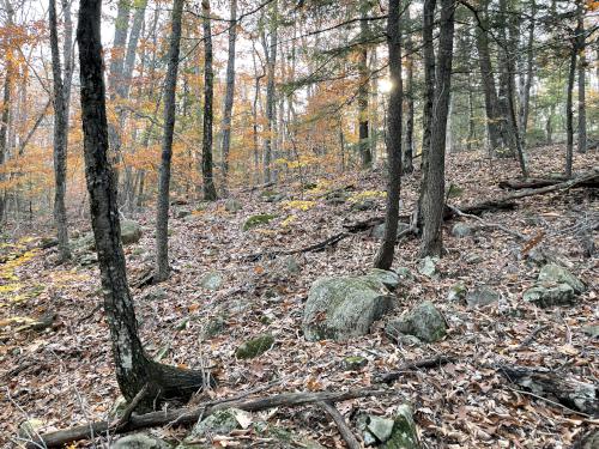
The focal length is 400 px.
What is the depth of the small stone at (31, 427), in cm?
426.6
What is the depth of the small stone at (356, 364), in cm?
442.2
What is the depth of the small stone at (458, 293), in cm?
581.6
